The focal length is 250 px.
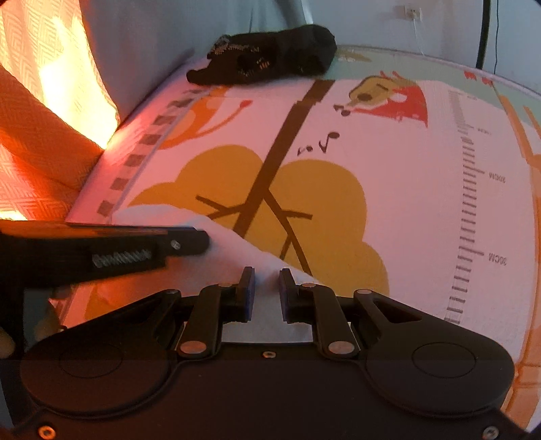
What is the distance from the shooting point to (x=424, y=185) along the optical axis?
0.819 feet

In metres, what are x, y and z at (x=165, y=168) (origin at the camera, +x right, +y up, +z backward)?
(-0.160, 0.070, -0.365)

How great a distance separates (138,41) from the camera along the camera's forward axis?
471 millimetres

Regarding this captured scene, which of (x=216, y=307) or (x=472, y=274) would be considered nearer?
(x=216, y=307)

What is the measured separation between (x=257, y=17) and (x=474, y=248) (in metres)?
1.256

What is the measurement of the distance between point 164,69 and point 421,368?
77.7 cm

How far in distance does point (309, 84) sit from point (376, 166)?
9.06 inches

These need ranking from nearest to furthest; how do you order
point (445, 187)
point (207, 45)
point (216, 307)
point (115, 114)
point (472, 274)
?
point (216, 307) < point (472, 274) < point (445, 187) < point (115, 114) < point (207, 45)

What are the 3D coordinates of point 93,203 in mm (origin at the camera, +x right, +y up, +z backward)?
(-356, 21, -424)

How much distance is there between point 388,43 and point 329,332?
1582 millimetres

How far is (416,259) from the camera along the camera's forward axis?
0.218 m

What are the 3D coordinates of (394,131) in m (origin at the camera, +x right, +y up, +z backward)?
(0.166, 0.108, -0.293)

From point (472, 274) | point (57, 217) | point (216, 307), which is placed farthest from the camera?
point (57, 217)

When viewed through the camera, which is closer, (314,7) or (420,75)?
(420,75)

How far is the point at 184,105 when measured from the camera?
1.548 ft

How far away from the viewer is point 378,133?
0.297m

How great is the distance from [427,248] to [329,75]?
36.7 centimetres

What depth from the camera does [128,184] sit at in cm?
37.2

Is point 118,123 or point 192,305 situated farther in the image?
point 118,123

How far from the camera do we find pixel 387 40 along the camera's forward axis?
1.071 metres

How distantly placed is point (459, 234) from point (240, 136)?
1.029ft

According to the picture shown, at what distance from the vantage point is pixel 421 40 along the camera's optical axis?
0.964m

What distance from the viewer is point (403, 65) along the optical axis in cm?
41.5
